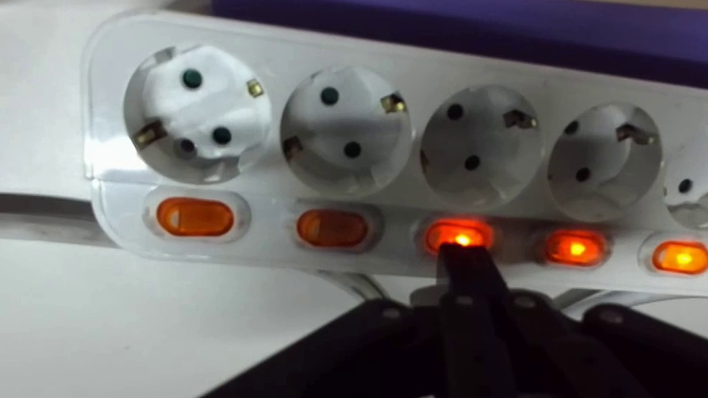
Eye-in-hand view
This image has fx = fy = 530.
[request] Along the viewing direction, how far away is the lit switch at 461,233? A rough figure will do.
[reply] 17 cm
